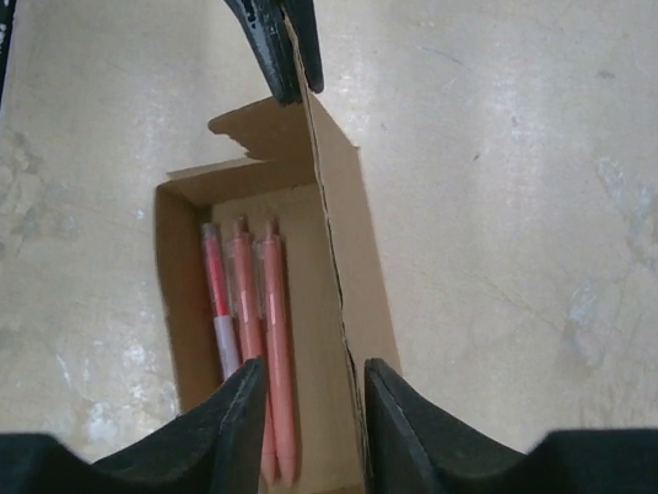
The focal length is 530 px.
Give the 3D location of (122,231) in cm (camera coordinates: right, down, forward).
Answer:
(-12.3, -0.9, 31.5)

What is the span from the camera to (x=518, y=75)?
324mm

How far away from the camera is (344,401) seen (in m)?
0.297

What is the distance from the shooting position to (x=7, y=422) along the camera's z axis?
0.301 m

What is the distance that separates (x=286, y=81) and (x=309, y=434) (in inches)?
8.41

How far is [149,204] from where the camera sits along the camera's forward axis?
31.7 centimetres

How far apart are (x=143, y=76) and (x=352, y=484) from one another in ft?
0.890

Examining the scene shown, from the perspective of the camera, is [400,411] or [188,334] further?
[188,334]

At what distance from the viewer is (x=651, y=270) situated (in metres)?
0.306

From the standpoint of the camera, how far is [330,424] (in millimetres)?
296

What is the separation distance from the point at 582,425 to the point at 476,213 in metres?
0.132

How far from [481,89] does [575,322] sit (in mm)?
148

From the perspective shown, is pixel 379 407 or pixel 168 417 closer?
pixel 379 407

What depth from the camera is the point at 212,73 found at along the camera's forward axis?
328 millimetres

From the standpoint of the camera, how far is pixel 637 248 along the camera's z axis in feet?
1.011

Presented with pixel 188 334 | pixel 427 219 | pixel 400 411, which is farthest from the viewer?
pixel 427 219

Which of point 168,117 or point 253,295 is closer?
point 253,295

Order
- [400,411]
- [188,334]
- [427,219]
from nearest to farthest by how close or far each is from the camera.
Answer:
[400,411]
[188,334]
[427,219]

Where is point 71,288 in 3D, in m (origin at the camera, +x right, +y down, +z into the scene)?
(-0.152, 0.024, 0.311)

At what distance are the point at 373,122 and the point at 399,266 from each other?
3.46 inches

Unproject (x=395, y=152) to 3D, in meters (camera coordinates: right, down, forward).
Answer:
(0.040, -0.056, 0.319)

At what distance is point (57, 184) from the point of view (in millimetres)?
320

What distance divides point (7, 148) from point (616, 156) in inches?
14.48
